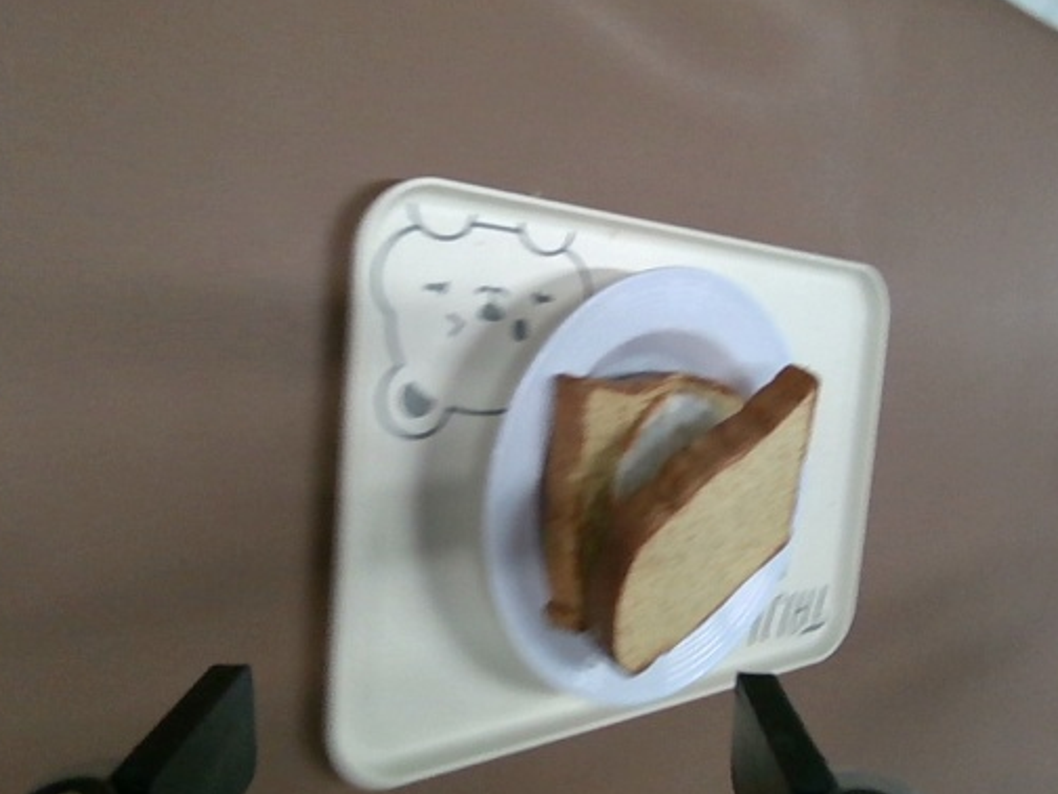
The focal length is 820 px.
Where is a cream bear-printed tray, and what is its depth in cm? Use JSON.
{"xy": [467, 269], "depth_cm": 36.6}
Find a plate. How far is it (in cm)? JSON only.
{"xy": [662, 320], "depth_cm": 39.8}
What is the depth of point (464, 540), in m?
0.383
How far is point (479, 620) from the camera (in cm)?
39.3
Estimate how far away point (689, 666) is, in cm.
47.8
